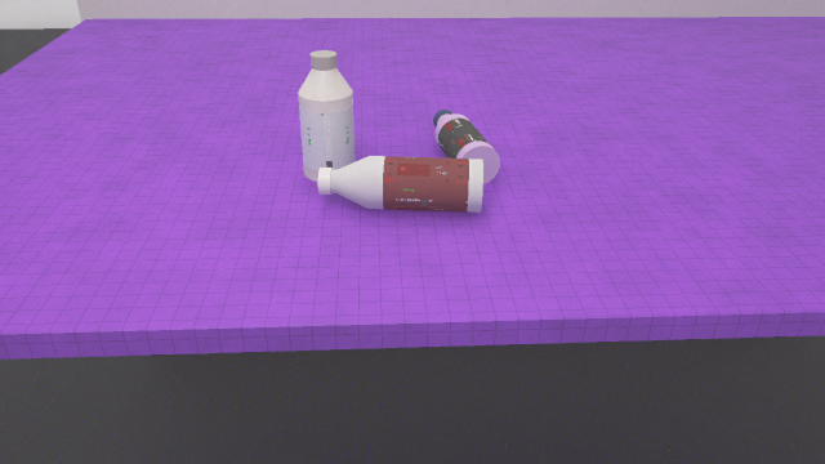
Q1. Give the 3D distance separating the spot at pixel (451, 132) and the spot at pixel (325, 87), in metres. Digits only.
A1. 0.169

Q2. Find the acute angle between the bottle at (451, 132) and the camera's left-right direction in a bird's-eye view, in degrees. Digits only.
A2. 77

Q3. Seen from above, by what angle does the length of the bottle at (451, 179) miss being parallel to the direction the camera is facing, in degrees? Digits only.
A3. 87

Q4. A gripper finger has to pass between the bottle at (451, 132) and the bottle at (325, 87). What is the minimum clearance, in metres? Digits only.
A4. 0.111

